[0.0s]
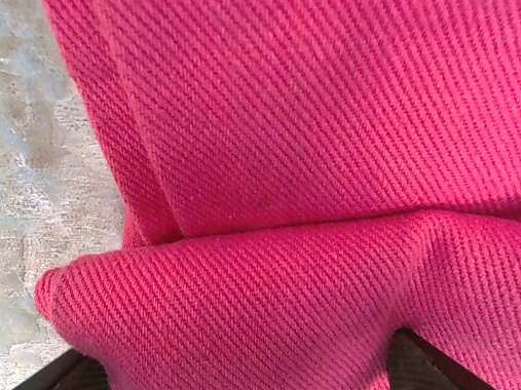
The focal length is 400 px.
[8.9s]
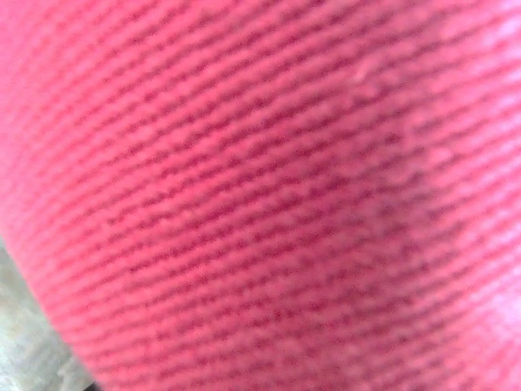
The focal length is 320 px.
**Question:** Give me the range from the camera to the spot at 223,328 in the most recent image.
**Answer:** 2.5cm

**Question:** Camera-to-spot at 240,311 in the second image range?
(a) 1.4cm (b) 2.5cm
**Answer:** b

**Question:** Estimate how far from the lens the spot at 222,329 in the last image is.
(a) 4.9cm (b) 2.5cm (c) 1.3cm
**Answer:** b

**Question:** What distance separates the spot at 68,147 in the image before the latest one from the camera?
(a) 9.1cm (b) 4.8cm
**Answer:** a

